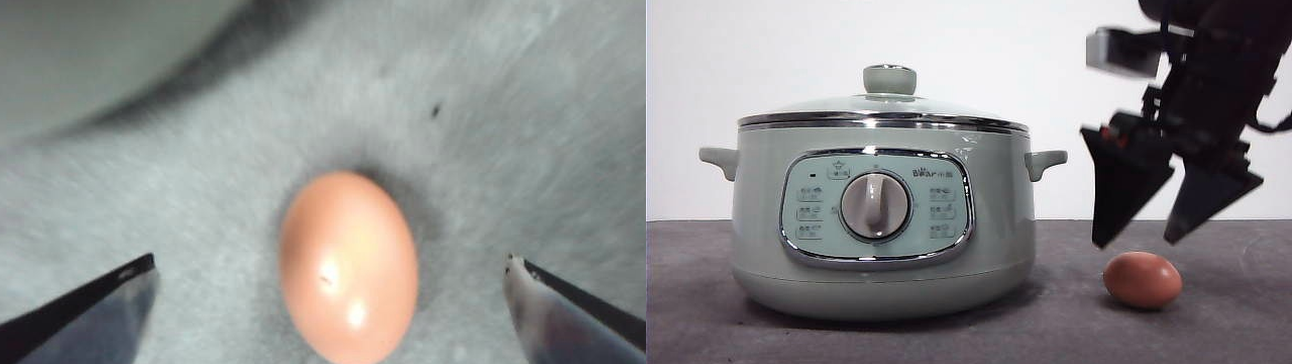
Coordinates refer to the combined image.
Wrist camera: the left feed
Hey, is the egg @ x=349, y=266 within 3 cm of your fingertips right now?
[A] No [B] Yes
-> B
